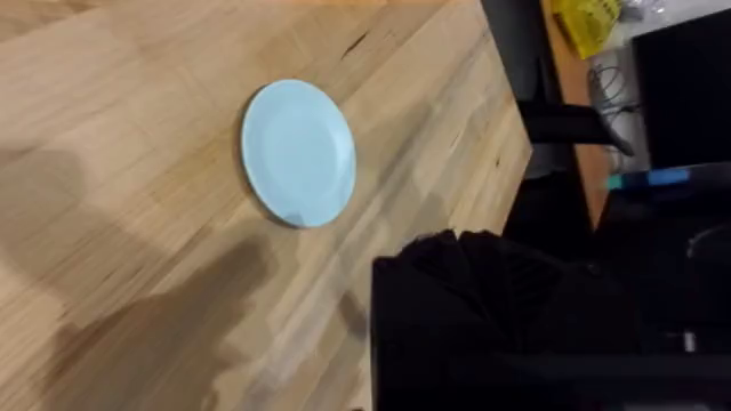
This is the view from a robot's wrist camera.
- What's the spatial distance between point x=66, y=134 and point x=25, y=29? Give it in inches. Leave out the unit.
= 2.1
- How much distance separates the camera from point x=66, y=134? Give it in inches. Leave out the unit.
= 8.3
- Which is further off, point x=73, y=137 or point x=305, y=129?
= point x=305, y=129
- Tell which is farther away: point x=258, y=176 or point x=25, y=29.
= point x=258, y=176
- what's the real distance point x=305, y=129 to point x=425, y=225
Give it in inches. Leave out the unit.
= 7.6
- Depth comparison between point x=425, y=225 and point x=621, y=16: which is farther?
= point x=621, y=16
